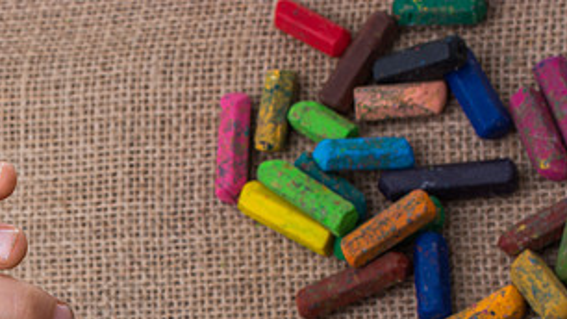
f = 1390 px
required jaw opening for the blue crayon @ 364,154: 0.9 centimetres.
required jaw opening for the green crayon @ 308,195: 1.0 centimetres.
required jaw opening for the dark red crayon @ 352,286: 0.9 centimetres.
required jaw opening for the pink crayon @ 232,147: 0.9 centimetres.
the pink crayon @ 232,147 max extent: 3.3 centimetres.
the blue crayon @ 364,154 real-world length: 2.9 centimetres.
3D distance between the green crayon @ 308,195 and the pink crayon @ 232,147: 2.9 centimetres.
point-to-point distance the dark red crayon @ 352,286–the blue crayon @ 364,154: 4.0 centimetres.
